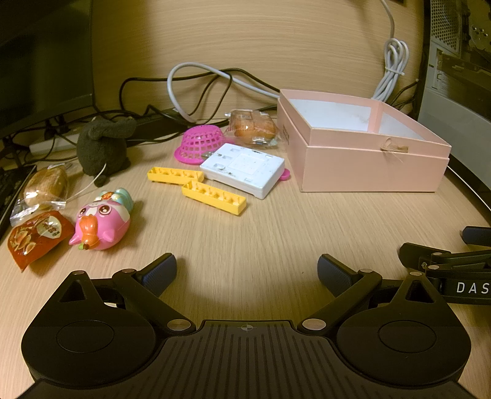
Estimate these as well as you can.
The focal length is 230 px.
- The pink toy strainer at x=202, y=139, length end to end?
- approx. 6.8 cm
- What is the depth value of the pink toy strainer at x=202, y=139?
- approx. 28.5 cm
